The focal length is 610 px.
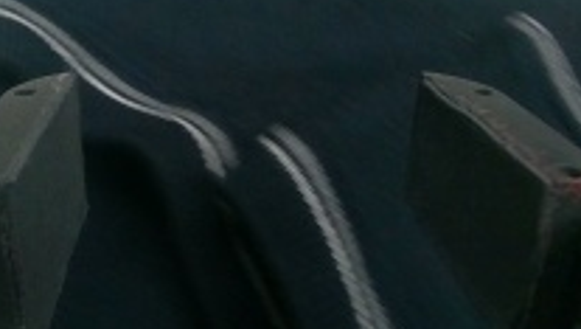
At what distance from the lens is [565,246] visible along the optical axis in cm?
8.1

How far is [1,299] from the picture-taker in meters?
0.074

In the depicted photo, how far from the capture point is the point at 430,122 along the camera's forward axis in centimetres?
10.5

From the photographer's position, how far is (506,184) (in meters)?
0.086
